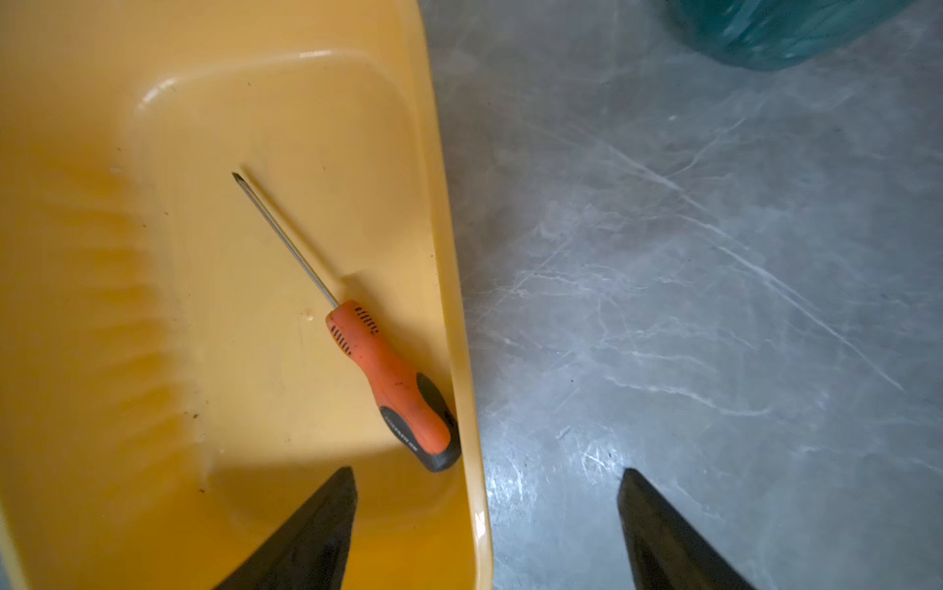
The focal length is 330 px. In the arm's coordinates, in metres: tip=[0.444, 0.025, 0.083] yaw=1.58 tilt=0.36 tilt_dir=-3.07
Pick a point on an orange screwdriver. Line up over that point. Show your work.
Orange screwdriver: at (414, 410)
Going straight down, the gripper lands at: (478, 473)
Error right in the picture: about -0.030 m
Error up in the picture: about -0.004 m
Picture right, in the arm's axes = (cos(yaw), sin(yaw)) = (cos(1.58), sin(1.58)) = (-0.009, 1.000)
Picture up, in the arm's axes = (-sin(yaw), cos(yaw)) = (-1.000, -0.009)
Move = error right * picture right + error up * picture up = -0.030 * (-0.009, 1.000) + (-0.004) * (-1.000, -0.009) = (0.004, -0.030) m
Goal = tip + move = (0.444, 0.025) + (0.004, -0.030) = (0.448, -0.005) m
Length of the move = sqrt(0.004^2 + (-0.030)^2) = 0.030 m
Lined up before the move (within 0.02 m)? 0.030 >= 0.02, so no
